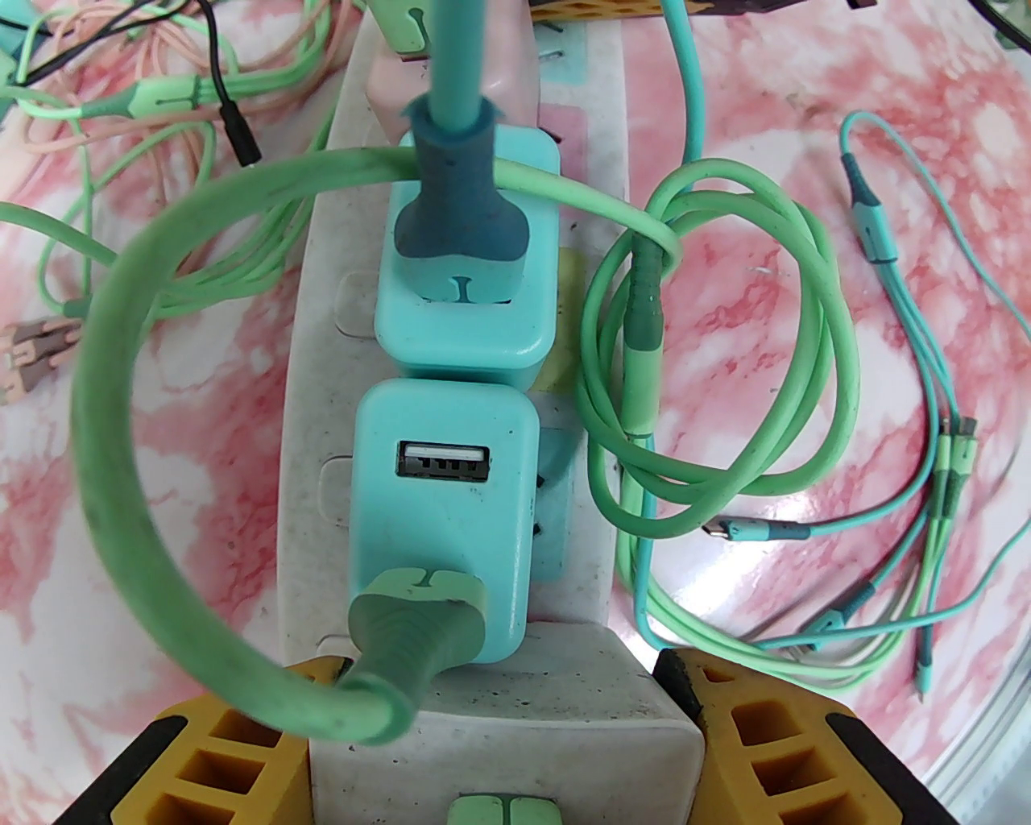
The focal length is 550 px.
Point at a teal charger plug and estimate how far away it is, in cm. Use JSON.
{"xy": [445, 453], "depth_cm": 7.4}
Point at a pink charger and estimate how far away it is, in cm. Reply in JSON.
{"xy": [510, 15], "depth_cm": 7.6}
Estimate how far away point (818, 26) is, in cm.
16.5
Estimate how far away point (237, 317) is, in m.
0.15
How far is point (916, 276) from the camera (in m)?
0.16
